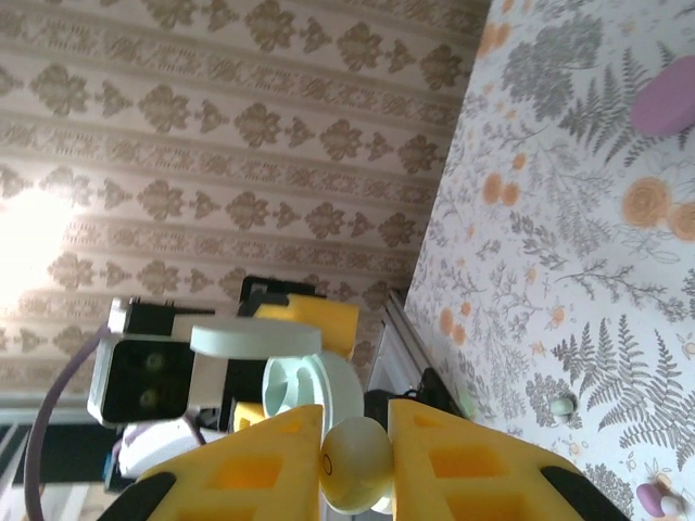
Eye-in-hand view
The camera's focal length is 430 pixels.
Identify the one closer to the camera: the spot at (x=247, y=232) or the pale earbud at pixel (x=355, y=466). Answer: the pale earbud at pixel (x=355, y=466)
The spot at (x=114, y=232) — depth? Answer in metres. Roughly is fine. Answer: Maybe 0.68 metres.
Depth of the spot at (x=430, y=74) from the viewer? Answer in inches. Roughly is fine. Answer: Roughly 27 inches.
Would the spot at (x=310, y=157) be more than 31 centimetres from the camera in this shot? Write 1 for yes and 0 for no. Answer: 1
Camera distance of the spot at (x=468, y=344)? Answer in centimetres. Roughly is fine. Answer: The depth is 56 centimetres.
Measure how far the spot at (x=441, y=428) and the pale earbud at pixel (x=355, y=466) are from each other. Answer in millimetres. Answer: Just about 18 millimetres.
